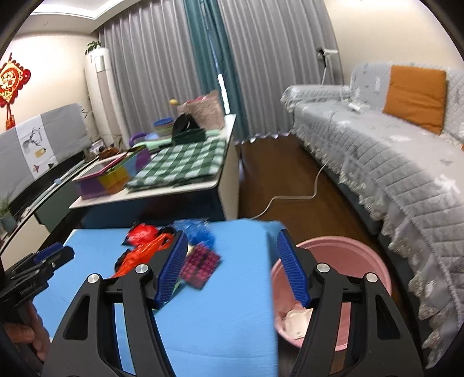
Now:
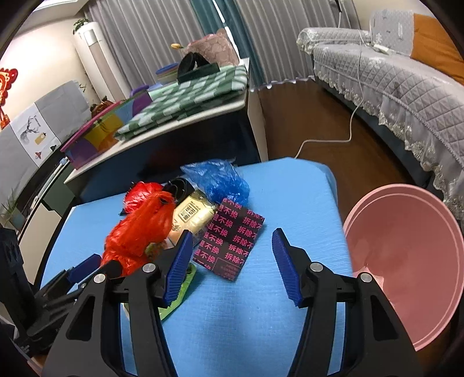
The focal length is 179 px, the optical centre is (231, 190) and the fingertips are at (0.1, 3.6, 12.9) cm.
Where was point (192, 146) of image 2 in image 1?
[180, 202]
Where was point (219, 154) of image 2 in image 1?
[198, 210]
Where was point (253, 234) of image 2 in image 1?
[214, 264]
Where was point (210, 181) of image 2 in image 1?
[191, 232]
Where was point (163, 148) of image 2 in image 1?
[159, 201]
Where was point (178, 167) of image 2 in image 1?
[170, 218]
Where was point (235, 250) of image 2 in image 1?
[202, 272]
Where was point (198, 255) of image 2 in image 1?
[181, 272]
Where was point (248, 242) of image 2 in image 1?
[211, 269]
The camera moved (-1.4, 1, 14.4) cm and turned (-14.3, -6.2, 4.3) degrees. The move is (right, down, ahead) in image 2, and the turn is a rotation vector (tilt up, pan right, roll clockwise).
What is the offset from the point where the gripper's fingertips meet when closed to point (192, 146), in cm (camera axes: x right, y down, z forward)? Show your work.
Match in image 1: (180, 202)
Lens distortion: too large to triangulate
Depth ≈ 26.7 cm
Right of the camera ≈ -6.2 cm
Down from the camera ≈ -6.8 cm
Offset = (right, down, depth) − fingertips = (-6.2, -6.8, 26.7) − (0.1, 3.6, 12.9) = (-6.3, -10.4, 13.8) cm
Would closing now pinch that exact spot? no
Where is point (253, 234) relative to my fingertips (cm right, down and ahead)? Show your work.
Match in image 1: (214, 264)
Lens distortion: too large to triangulate
Depth ≈ 18.5 cm
Right of the camera ≈ 2.3 cm
Down from the camera ≈ 4.7 cm
Offset = (right, down, depth) − fingertips = (2.3, 4.7, 18.5) − (0.1, 3.6, 12.9) = (2.2, 1.1, 5.6) cm
Would closing now pinch that exact spot? no
